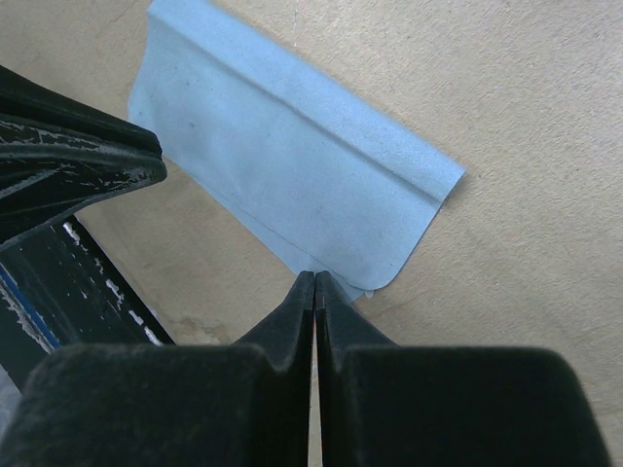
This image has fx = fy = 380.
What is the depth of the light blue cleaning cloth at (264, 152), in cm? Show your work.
Physical size ≈ 6.6 cm
Opposite edges: (228, 208), (318, 72)
Apparent size = sqrt((318 - 228)^2 + (208 - 72)^2) = 163 px
Distance from the camera = focal length * physical size / apparent size = 380 * 6.6 / 163 = 15.4 cm
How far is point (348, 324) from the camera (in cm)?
9.3
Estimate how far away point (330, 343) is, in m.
0.08
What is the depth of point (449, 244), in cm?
13.4
